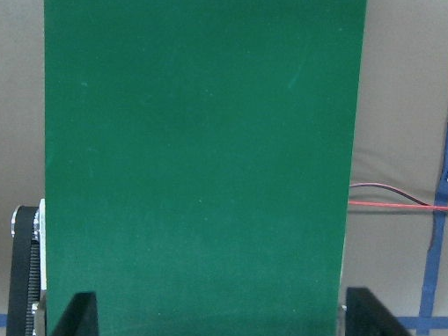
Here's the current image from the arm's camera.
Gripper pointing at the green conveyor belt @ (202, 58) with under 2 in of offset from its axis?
no
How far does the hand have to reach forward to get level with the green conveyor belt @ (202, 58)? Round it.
4 cm
